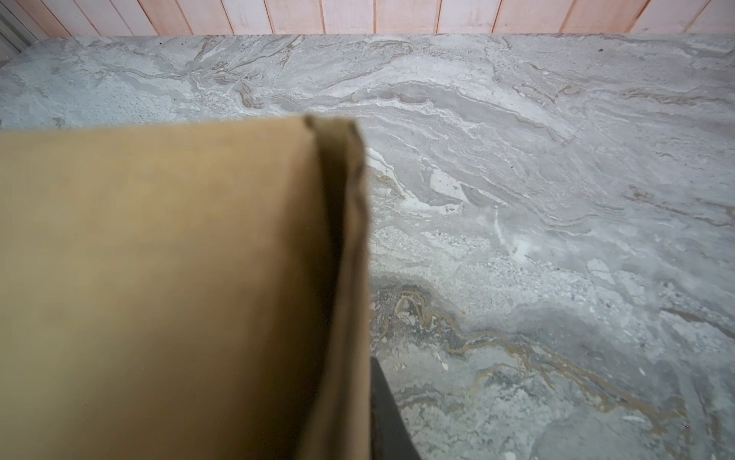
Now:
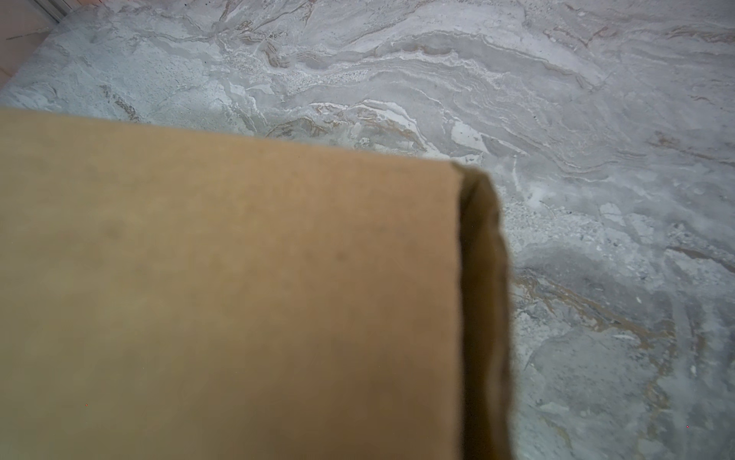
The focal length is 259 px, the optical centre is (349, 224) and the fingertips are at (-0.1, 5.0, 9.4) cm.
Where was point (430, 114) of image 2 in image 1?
[407, 160]
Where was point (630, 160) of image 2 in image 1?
[609, 214]
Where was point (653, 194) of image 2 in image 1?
[637, 250]
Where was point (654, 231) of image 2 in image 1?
[645, 290]
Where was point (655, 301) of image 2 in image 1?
[659, 373]
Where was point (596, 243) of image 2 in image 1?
[588, 303]
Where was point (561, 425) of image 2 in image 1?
out of view
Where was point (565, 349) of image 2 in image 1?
[571, 436]
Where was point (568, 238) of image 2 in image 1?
[559, 298]
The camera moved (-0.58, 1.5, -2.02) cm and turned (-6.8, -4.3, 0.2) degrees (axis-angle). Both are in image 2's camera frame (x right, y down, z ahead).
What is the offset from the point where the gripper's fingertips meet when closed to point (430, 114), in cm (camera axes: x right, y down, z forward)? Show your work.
Same point in image 1: (407, 160)
Lens distortion: small, but non-square pixels can throw off triangulation
Depth by eye ≈ 23.5 cm
Right of the camera ≈ 7.4 cm
Down from the camera ≈ -9.4 cm
Offset = (right, down, depth) − fingertips = (7.4, -9.4, 23.5) − (-0.1, 5.0, 9.4) = (7.5, -14.4, 14.1) cm
Between the fingers? no
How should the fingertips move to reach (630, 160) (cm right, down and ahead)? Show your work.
Same point in image 1: (609, 214)
Lens distortion: small
Corrected for the turn = (609, 214) rotated by (6.8, 4.3, -0.2) degrees = (655, 180)
Shift in x = 655 − 630 = 25 px
Pixels from centre = 655 − 349 = 306 px
Depth = (focal length × move right − pixels from centre × move ahead) ÷ shift = (259 × (-0.58) − 306 × (-2.02)) ÷ 25 = (-150.22 − (-618.12)) ÷ 25 = 467.9 ÷ 25 = 18.7 cm
Right of the camera ≈ 20.4 cm
Down from the camera ≈ -4.3 cm
Offset = (right, down, depth) − fingertips = (20.4, -4.3, 18.7) − (-0.1, 5.0, 9.4) = (20.5, -9.3, 9.3) cm
Between the fingers? no
